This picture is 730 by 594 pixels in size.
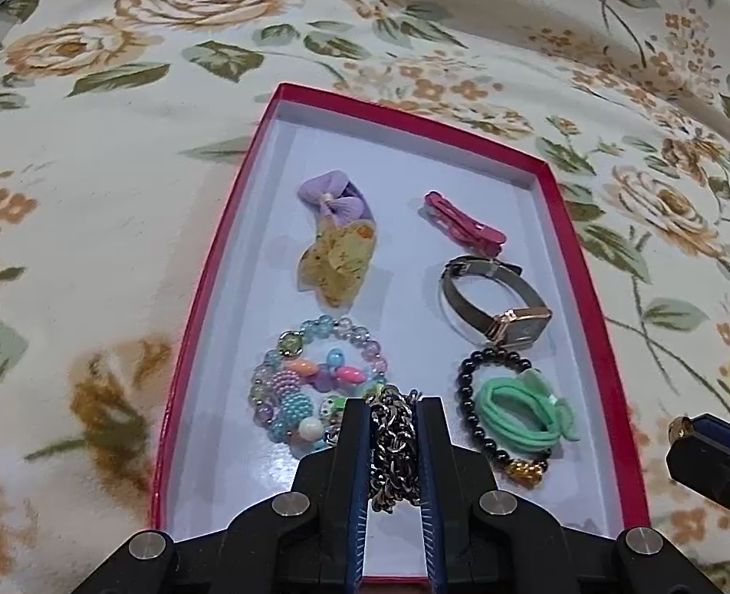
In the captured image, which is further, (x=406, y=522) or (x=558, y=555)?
(x=406, y=522)

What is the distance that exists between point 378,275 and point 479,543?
19.8cm

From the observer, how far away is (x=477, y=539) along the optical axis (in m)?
0.072

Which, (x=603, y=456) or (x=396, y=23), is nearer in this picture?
(x=603, y=456)

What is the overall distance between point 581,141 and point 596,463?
33.6 centimetres

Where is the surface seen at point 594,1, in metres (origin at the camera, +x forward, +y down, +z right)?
(0.466, -0.380, 0.288)

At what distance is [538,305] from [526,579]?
0.223m

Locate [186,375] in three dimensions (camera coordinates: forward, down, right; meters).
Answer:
(0.178, 0.031, -0.072)

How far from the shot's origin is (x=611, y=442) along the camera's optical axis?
0.219 meters

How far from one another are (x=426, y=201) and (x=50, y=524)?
0.277m

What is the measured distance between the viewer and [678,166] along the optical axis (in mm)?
477

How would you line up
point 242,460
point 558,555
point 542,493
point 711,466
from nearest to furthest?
point 558,555 < point 711,466 < point 242,460 < point 542,493

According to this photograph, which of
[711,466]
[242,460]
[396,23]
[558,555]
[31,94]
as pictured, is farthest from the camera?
[396,23]

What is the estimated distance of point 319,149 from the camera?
0.309 meters

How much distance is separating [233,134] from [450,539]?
309mm

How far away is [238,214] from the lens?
0.809ft

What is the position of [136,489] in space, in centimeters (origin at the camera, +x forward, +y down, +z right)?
(17.2, 8.1, -9.8)

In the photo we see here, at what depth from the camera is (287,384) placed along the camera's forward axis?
0.641 ft

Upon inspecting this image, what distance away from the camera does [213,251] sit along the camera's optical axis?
20.4 centimetres

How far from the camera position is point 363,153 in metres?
0.319

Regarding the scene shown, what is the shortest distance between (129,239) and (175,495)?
0.484ft

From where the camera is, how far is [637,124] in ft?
1.598

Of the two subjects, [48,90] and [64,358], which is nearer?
[64,358]
